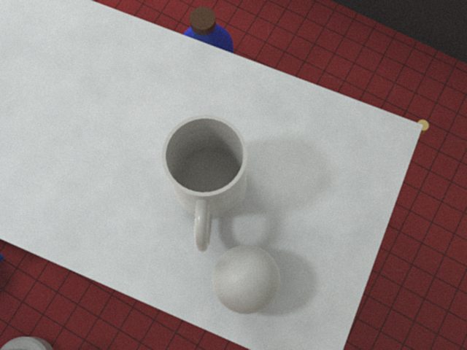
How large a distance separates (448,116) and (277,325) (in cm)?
50.6

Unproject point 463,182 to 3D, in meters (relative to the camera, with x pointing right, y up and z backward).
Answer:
(0.333, -0.011, -0.817)

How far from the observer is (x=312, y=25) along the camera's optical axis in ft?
2.928

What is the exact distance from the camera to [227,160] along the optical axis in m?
0.526

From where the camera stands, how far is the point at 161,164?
531mm

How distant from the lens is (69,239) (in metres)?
0.512

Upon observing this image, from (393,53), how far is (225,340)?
49.9 cm

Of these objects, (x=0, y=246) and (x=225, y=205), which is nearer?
(x=225, y=205)

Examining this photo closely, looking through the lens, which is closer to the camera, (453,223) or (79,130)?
(79,130)

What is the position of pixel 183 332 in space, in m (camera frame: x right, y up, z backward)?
(-0.068, -0.214, -0.765)

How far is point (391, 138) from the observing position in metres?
0.534

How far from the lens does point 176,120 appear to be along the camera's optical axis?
1.780 feet

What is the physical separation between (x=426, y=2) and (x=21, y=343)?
71.7 centimetres

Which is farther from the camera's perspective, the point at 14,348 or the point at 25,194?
the point at 14,348

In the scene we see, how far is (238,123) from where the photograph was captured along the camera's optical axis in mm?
541

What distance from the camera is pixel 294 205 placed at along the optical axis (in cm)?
51.7

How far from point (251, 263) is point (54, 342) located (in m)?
0.435
